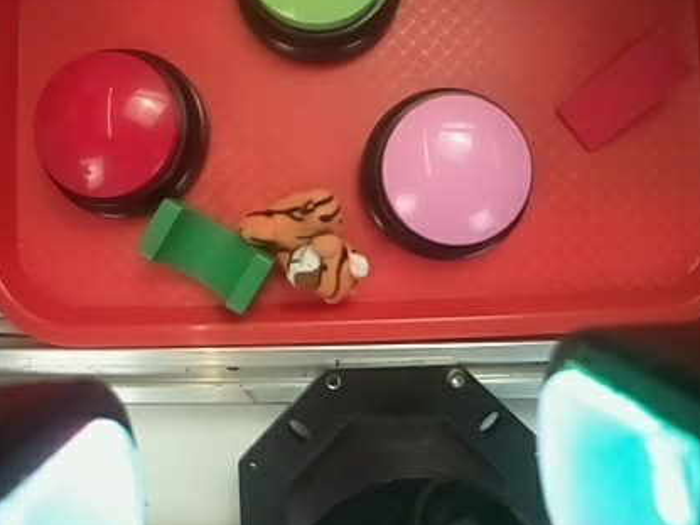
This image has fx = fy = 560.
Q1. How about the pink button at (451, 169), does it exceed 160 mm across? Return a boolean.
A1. false

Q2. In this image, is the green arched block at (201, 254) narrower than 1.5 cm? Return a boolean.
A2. false

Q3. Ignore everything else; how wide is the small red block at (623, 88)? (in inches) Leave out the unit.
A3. 1.3

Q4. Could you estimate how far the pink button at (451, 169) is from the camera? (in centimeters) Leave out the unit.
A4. 26.3

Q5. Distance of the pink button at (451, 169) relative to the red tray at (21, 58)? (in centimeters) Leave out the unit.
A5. 23.4

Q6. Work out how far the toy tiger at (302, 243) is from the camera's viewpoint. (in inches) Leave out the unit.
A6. 10.5

